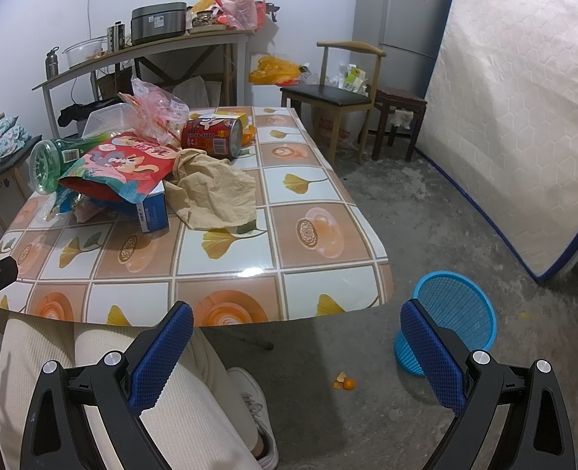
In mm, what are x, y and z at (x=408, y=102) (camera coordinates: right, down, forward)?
(699, -788, 1248)

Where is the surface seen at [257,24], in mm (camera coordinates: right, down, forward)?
(-163, -998, 909)

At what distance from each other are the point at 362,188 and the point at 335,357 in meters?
0.88

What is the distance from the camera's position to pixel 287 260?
9.78 inches

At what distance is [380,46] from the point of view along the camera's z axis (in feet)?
4.60

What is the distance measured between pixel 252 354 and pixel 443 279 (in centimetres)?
55.1

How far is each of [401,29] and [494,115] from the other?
0.95 m

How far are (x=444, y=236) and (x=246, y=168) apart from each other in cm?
100.8

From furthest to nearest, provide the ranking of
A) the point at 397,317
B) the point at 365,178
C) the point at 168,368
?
the point at 365,178 → the point at 397,317 → the point at 168,368

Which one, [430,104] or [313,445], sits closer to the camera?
[313,445]

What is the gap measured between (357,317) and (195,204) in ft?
1.98

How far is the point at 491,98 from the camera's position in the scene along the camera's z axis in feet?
3.09

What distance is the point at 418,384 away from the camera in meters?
0.56

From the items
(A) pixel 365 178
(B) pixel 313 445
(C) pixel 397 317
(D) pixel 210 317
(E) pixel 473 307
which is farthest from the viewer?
(A) pixel 365 178

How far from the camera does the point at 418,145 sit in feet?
5.51

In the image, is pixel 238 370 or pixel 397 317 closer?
pixel 238 370

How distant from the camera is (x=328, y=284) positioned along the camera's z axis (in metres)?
0.24

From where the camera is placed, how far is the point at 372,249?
26.5 cm

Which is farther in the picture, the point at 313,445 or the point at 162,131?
the point at 313,445

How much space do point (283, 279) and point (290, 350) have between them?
491 mm

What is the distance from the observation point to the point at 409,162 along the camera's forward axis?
60.63 inches

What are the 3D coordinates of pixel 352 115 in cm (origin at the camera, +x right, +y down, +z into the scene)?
(38.8, -74.3, 144.1)

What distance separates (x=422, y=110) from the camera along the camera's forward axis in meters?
1.29
